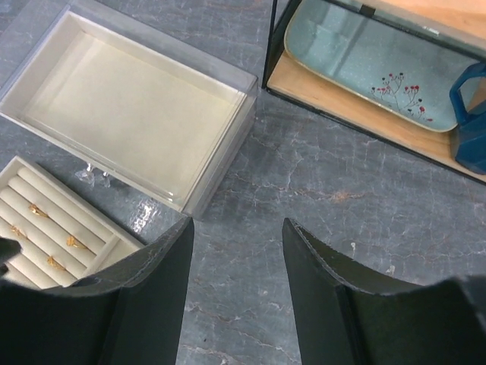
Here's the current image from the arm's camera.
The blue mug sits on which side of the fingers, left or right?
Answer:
right
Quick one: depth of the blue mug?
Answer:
about 29.6 centimetres
